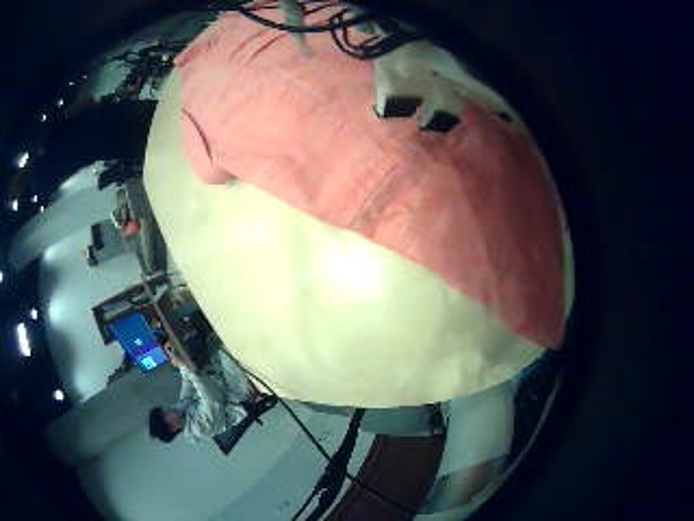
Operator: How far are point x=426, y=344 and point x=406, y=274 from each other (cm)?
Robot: About 5.9 centimetres, straight-line.
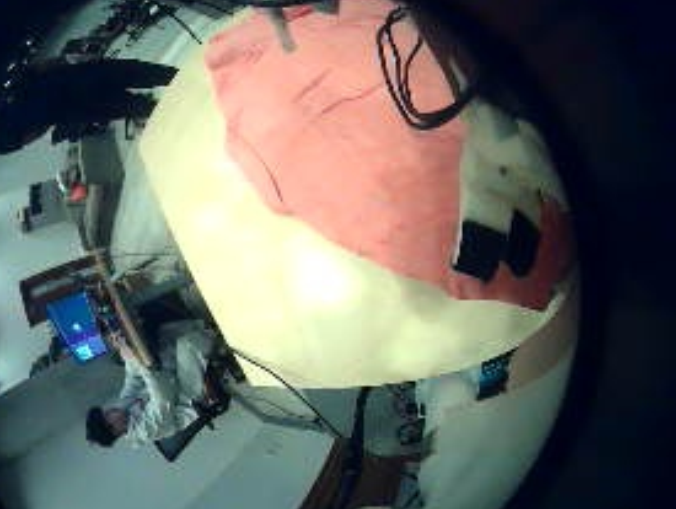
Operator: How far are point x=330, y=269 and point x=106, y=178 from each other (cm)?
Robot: About 295.6 centimetres, straight-line.
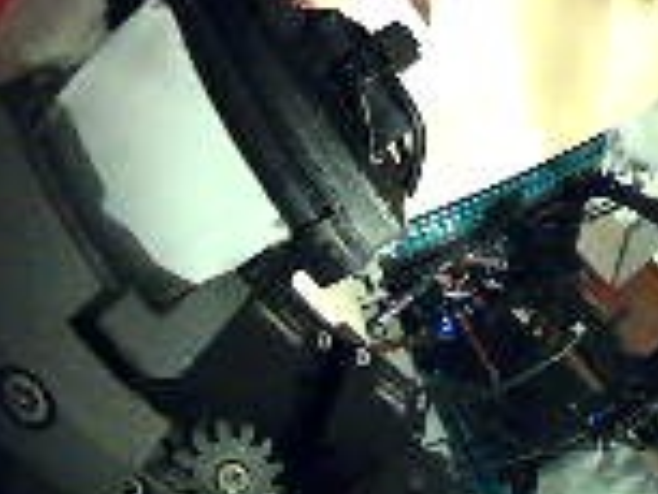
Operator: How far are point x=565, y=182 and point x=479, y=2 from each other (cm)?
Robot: About 30.8 centimetres, straight-line.
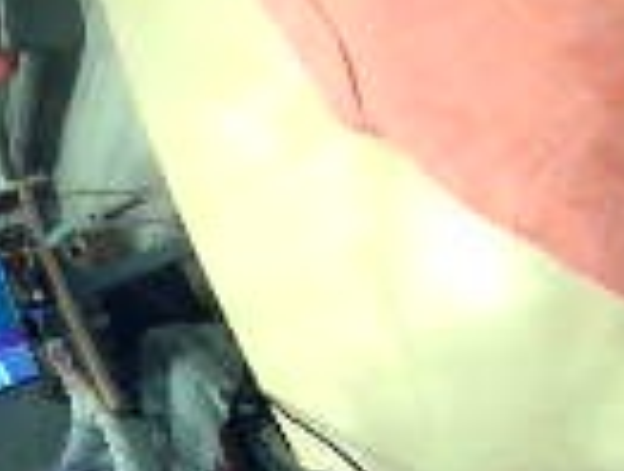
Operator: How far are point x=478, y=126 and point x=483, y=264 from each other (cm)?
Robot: About 8.8 centimetres, straight-line.
